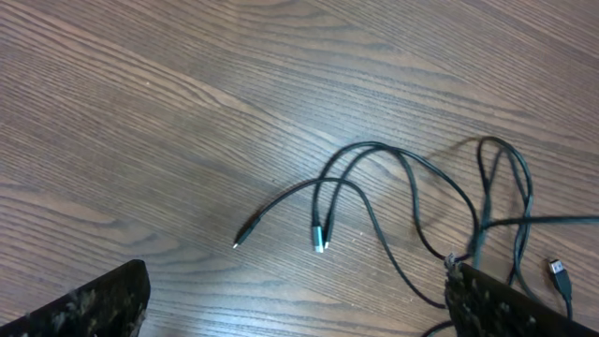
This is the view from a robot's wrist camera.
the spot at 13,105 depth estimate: 292 millimeters
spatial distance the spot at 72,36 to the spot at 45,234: 197 millimeters
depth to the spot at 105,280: 76 millimeters
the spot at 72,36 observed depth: 296 millimeters
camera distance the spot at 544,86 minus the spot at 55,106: 62 millimeters
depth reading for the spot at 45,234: 299 millimeters
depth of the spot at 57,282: 302 millimeters
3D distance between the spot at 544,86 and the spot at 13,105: 573 millimeters
